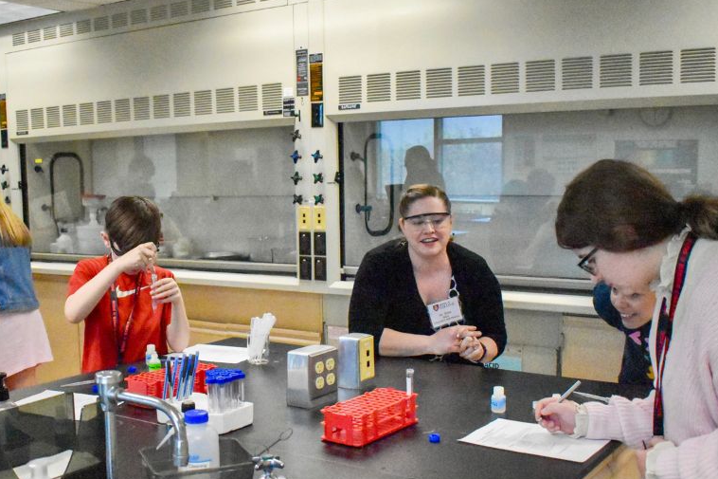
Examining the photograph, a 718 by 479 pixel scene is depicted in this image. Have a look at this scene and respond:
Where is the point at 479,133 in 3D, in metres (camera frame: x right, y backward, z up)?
(0.60, -4.09, 0.53)

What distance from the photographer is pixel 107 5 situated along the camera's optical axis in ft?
15.8

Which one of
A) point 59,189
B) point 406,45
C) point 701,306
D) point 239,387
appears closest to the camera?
point 701,306

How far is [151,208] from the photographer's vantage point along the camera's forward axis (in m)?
2.58

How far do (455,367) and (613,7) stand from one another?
1778 millimetres

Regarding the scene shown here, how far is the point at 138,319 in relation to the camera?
8.51ft

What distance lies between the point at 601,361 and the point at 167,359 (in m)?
2.20

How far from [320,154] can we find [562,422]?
256cm

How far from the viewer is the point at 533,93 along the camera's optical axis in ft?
11.8

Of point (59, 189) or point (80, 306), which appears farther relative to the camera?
point (59, 189)

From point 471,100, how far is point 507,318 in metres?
1.03

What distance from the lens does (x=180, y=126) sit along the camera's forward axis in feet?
15.1

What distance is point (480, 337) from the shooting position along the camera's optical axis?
2728mm

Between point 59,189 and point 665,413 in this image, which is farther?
point 59,189

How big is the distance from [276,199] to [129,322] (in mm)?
2199

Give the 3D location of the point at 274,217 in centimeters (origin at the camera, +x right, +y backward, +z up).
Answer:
(-51, -472, 13)

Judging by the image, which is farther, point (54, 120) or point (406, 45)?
point (54, 120)

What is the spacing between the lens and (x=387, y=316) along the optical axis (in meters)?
2.74

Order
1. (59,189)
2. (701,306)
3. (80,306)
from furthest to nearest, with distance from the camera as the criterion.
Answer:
(59,189) > (80,306) > (701,306)

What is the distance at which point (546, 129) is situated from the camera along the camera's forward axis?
12.9 ft

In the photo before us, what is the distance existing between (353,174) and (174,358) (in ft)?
8.04

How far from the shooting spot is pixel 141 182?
5.24 m

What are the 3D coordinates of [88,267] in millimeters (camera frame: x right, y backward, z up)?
(-882, -2543, -89)
